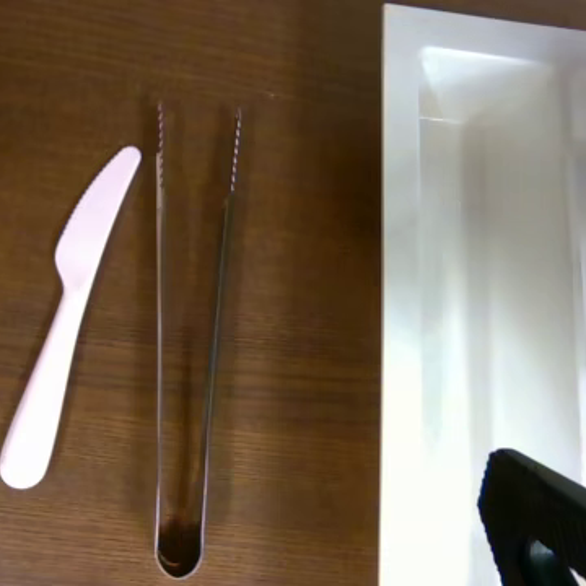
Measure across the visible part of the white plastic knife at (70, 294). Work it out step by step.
Actual size ≈ 16.4 cm
Opposite edges: (13, 485), (112, 158)
Size in the image = √((112 − 13)² + (485 − 158)²) = 342 px
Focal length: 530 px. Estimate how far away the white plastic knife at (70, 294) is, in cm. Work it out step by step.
Depth = focal length × actual size / size in the image = 530 × 16.4 / 342 = 25.4 cm
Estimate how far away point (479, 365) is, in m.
0.28
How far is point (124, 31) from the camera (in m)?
0.29
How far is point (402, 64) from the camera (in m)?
0.25
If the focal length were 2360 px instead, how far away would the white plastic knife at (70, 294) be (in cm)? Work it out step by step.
Depth = focal length × actual size / size in the image = 2360 × 16.4 / 342 = 113.2 cm
